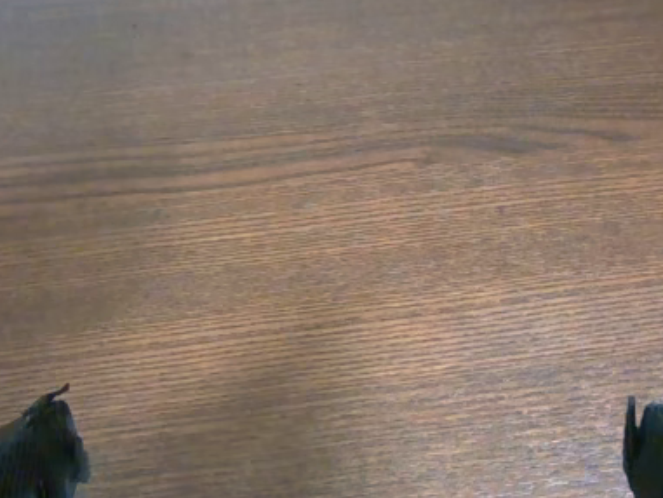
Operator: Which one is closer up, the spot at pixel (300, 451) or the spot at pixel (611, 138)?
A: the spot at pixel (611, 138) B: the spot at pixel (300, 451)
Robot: B
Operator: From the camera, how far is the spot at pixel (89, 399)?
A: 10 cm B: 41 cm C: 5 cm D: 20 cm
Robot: D
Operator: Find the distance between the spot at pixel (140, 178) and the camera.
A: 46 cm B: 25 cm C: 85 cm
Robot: B
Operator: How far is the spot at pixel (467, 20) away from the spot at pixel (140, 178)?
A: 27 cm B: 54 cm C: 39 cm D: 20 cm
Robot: D
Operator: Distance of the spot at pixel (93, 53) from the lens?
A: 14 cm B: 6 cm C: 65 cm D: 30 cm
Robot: D
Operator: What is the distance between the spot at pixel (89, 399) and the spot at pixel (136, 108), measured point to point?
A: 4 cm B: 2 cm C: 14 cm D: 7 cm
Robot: C
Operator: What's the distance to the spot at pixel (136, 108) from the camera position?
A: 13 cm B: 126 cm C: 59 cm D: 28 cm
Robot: D
